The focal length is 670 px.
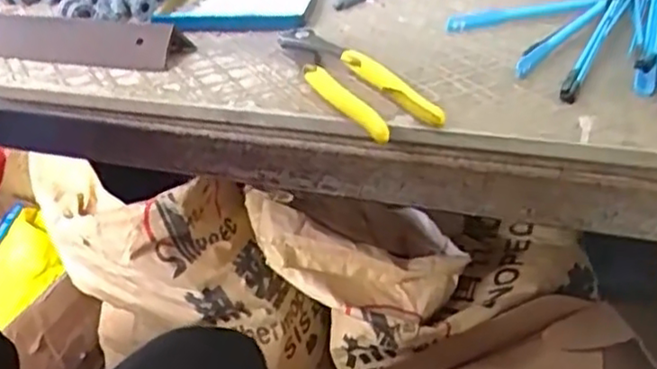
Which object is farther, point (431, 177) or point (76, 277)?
point (76, 277)

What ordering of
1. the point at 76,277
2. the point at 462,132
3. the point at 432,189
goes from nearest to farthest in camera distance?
the point at 462,132 < the point at 432,189 < the point at 76,277

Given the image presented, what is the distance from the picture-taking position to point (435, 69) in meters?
0.46

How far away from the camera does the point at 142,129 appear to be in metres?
0.45

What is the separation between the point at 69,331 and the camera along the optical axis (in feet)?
3.77

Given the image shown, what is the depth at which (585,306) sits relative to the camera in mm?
647

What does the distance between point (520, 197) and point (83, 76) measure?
0.30 meters

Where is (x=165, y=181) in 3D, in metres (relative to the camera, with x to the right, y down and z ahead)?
(-0.168, -0.003, 0.689)

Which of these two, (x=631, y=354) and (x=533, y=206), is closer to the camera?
(x=533, y=206)

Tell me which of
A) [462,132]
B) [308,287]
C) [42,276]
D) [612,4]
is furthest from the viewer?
[42,276]

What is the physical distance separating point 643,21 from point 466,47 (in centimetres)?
11.6

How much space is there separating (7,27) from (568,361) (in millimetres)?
562

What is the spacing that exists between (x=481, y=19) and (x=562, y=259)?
0.33m

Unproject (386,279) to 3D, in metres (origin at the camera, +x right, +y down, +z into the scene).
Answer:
(0.060, 0.098, 0.692)

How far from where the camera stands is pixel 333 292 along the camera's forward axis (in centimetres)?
67.9

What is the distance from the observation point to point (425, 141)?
1.271 feet

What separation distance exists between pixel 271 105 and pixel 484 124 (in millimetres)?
131

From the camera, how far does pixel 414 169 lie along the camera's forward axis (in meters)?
0.41

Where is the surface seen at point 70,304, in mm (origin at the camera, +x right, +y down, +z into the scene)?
(-438, 204, 1140)

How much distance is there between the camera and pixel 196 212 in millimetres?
744

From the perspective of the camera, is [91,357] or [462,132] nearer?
[462,132]

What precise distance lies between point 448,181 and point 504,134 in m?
0.06

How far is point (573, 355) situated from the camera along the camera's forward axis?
621 mm
